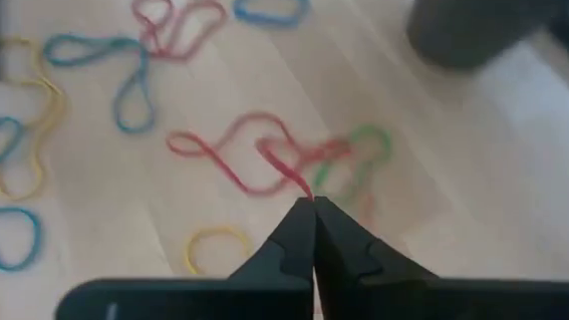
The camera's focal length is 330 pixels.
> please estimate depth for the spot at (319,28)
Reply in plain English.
That's 0.288 m.
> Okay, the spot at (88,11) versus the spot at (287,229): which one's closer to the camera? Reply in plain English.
That would be the spot at (287,229).
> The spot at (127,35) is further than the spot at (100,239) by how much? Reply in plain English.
Estimated 0.066 m.
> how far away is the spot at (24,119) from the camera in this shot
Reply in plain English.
Approximately 0.227 m.
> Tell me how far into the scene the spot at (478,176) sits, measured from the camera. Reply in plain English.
0.243 m.
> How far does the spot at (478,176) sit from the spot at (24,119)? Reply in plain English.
Around 0.332 m, point to point.
